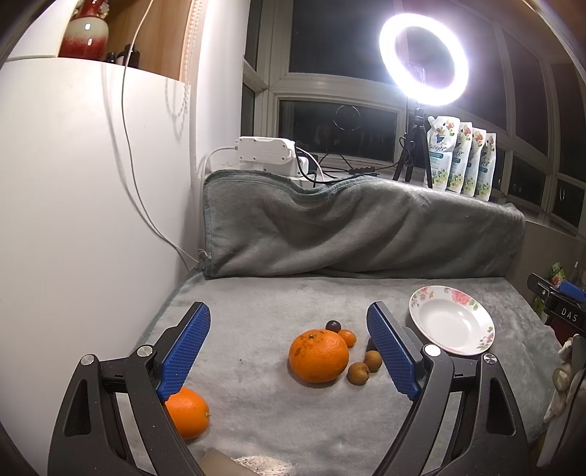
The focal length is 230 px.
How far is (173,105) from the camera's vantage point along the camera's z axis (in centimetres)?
30.1

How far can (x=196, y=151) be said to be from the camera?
1.329 ft

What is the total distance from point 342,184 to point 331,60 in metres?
0.948

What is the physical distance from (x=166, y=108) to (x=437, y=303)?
23.30 inches

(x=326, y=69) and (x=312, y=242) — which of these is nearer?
(x=312, y=242)

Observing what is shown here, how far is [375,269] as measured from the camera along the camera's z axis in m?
0.449

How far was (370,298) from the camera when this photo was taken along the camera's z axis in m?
0.387

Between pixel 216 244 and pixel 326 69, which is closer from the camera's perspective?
pixel 216 244

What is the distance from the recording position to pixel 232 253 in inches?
16.63

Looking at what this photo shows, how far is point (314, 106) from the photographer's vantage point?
100.2 cm

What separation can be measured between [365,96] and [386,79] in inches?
6.78

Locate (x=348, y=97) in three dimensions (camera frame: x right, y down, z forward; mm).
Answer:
(297, -729, 923)

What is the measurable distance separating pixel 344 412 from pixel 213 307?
10.10 inches

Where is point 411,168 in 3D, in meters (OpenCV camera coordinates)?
(0.282, -0.171, 0.440)

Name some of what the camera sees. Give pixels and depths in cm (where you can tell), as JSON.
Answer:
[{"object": "glaring ring light", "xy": [424, 59]}, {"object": "floral plate", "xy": [451, 324], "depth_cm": 30.2}, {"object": "large orange", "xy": [318, 356], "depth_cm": 22.5}, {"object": "white wall", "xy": [73, 205]}]

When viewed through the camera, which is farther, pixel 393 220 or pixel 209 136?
pixel 209 136

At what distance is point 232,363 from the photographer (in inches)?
9.93

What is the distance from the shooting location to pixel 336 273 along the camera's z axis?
46.1cm
